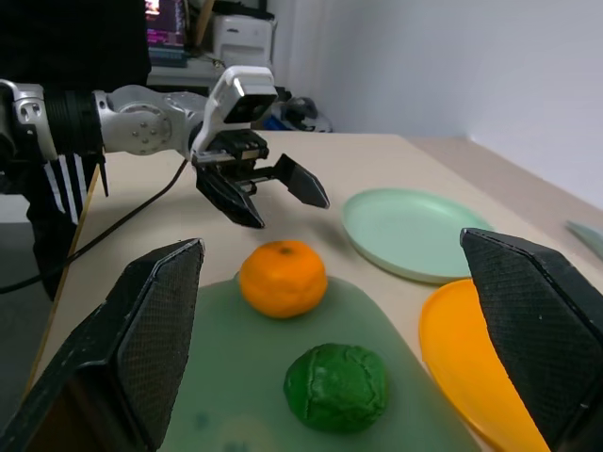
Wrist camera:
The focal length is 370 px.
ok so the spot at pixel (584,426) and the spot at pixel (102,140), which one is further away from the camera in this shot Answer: spot at pixel (102,140)
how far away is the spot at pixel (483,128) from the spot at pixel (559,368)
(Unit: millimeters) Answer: 861
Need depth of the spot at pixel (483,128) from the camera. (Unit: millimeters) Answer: 809
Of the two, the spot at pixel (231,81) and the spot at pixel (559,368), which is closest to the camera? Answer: spot at pixel (559,368)
